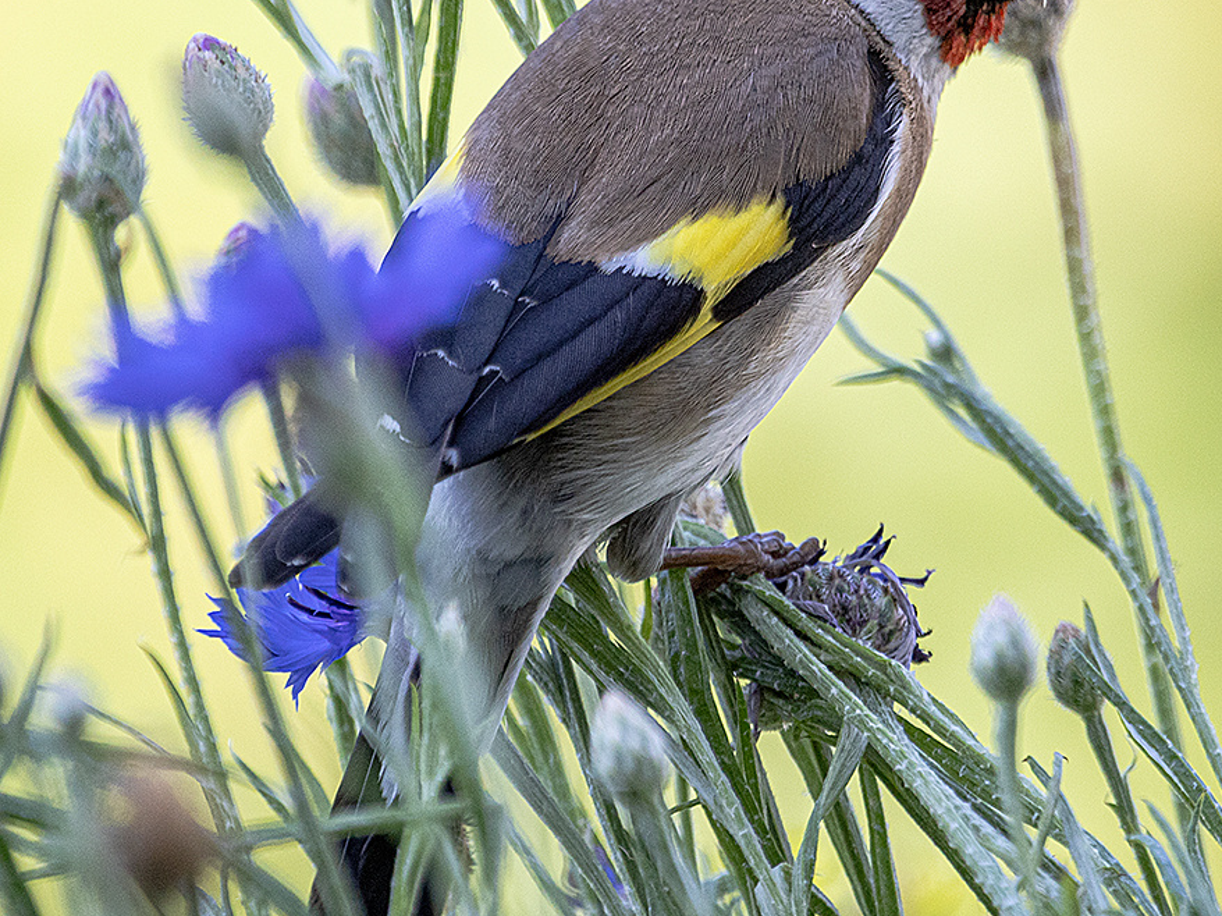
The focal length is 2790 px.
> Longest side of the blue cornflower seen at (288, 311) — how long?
Best guess, 0.03 meters.
